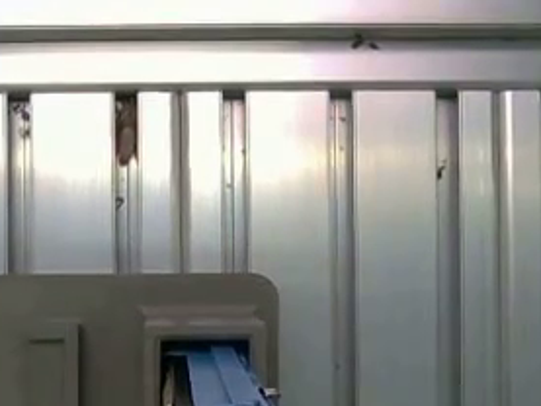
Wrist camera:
Which is farther away in this picture, the point at (161, 334) or the point at (452, 395)?

the point at (452, 395)

Between the point at (291, 403) and the point at (452, 395), how far is it?

~2.4 inches

Give me the direct distance from the point at (161, 334) to the point at (24, 121).

~4.0 inches

distance camera the point at (24, 121)

~11.2 inches

Tell me if the point at (344, 71) is nearer to the camera than 20 inches.

yep

Say whether the point at (178, 82) is located less than 20 inches from the camera that shot this.

yep

Estimate the camera's range to the point at (124, 137).

~11.3 inches

Depth of the point at (291, 403) from the viewer?

~11.3 inches

